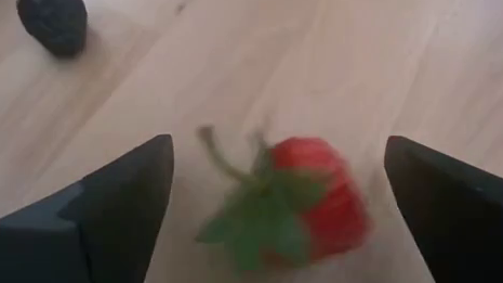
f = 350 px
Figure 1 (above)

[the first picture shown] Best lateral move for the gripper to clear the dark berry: right.
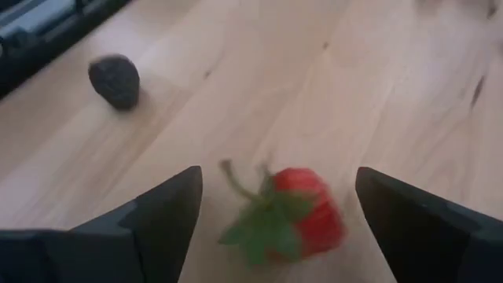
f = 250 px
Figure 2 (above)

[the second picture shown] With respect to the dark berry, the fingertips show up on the right side of the frame.
